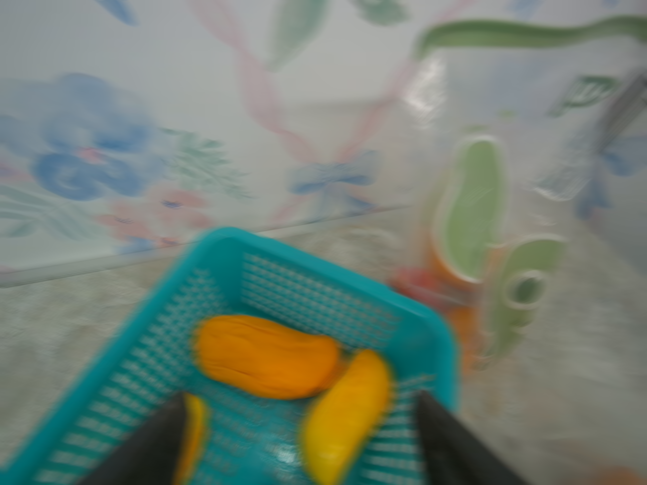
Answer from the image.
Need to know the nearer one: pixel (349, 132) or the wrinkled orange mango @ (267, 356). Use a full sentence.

Looking at pixel (349, 132) and the wrinkled orange mango @ (267, 356), the camera sits closer to the wrinkled orange mango @ (267, 356).

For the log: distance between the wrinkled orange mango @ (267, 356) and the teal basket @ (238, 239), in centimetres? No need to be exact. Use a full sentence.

Measured in 3D, the distance from the wrinkled orange mango @ (267, 356) to the teal basket @ (238, 239) is 11 cm.

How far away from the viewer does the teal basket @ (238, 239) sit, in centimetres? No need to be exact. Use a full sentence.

The teal basket @ (238, 239) lies at roughly 28 cm from the camera.

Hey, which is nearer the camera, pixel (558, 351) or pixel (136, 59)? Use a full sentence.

In the depth comparison of pixel (558, 351) and pixel (136, 59), the closer one is pixel (136, 59).

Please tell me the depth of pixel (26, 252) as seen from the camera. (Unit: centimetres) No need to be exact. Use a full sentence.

From where the picture was taken, pixel (26, 252) is about 33 cm away.

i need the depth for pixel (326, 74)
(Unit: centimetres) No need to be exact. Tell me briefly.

The range from the camera to pixel (326, 74) is 31 cm.

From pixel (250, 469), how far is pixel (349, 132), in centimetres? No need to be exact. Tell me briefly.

The distance separating pixel (250, 469) and pixel (349, 132) is roughly 38 cm.

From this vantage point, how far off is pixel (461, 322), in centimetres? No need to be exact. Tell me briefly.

Measured from the camera, pixel (461, 322) is 27 cm away.

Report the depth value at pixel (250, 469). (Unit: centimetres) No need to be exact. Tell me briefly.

From the lens, pixel (250, 469) is about 25 cm away.

